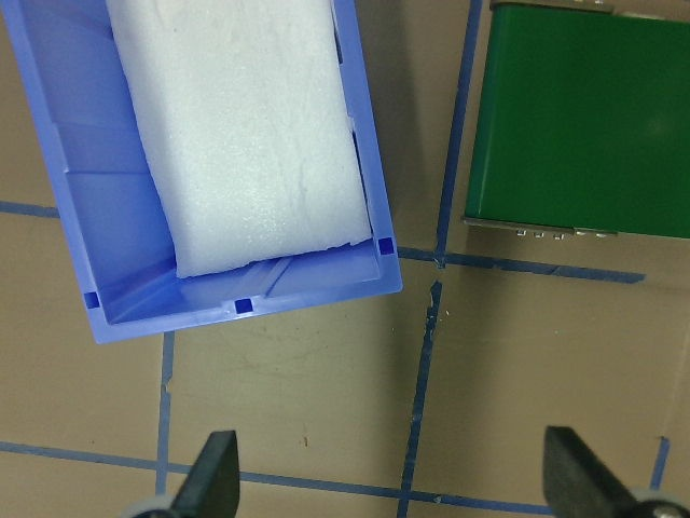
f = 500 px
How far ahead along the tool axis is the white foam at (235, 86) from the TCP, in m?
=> 0.26
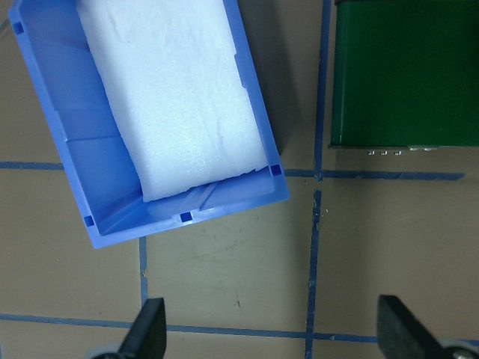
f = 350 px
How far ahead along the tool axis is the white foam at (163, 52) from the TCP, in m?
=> 0.27
